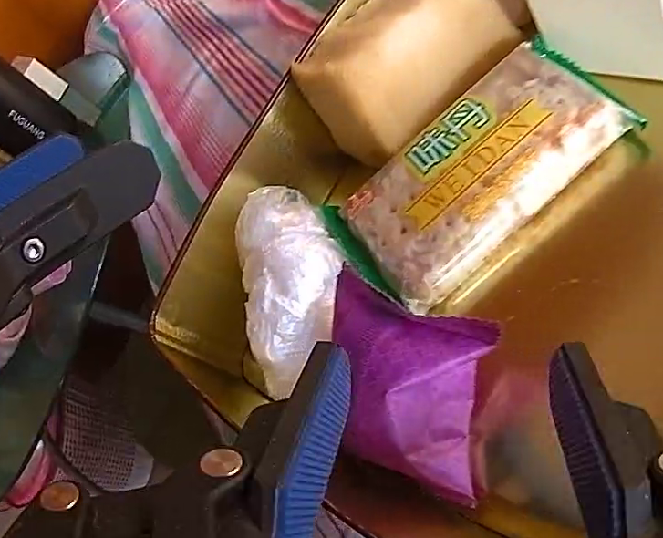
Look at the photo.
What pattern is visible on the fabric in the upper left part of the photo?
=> The fabric has a pattern of multicoloured stripes.
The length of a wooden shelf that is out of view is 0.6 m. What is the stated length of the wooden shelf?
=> The stated length of the wooden shelf is 0.6 m.
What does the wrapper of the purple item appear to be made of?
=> The wrapper appears to be made of thin, crinkled plastic film.
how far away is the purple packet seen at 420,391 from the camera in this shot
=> 5.8 inches
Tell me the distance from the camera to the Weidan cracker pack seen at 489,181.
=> 6.7 inches
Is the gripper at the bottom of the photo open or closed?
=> It is open.
